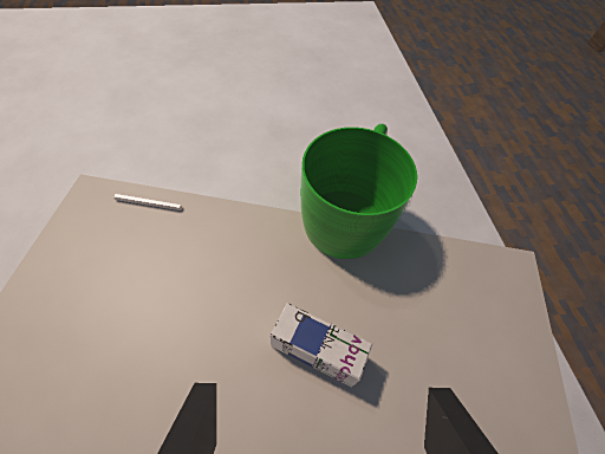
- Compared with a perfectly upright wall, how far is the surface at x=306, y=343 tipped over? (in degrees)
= 89
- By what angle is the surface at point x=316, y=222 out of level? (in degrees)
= 87
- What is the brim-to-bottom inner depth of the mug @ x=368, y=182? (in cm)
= 6.6
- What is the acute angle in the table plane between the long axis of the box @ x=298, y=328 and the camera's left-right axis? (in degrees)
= 25
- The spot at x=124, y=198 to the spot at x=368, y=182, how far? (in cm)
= 19.6
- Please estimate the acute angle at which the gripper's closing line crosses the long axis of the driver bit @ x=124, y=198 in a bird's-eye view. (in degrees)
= 8
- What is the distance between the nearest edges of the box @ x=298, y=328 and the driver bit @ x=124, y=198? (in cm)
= 12.1
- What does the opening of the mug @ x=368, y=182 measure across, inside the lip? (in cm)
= 7.2
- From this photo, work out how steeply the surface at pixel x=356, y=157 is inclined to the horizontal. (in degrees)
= 87
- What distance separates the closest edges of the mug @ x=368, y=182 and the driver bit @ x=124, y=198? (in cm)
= 9.7
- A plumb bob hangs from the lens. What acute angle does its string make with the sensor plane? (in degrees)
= 58
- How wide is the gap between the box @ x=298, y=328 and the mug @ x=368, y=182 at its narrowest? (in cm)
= 5.3
